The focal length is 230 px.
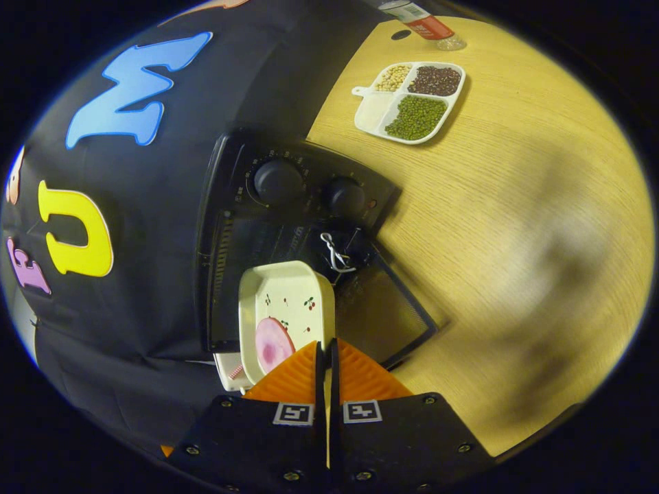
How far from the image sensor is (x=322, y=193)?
19.4 cm

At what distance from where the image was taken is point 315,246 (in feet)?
0.81

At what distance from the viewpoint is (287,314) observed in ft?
0.60

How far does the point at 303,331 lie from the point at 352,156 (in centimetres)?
27.9

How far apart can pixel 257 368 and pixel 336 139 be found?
0.40 m

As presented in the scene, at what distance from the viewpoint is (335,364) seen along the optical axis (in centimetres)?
10.5

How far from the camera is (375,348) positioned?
0.696 feet

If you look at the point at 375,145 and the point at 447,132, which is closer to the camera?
the point at 447,132

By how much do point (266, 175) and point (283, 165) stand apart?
1.5 centimetres

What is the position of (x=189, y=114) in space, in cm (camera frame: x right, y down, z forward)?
(-25.2, -27.7, 27.0)

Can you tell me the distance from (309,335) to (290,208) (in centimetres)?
12.1

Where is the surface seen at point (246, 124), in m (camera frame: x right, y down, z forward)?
(-0.156, -0.265, 0.336)

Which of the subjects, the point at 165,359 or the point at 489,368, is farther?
the point at 165,359

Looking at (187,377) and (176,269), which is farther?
(187,377)

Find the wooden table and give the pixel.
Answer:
(514, 205)

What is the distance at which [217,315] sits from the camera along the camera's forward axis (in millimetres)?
226

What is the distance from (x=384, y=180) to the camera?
8.59 inches

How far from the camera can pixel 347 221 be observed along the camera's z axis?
23.7cm
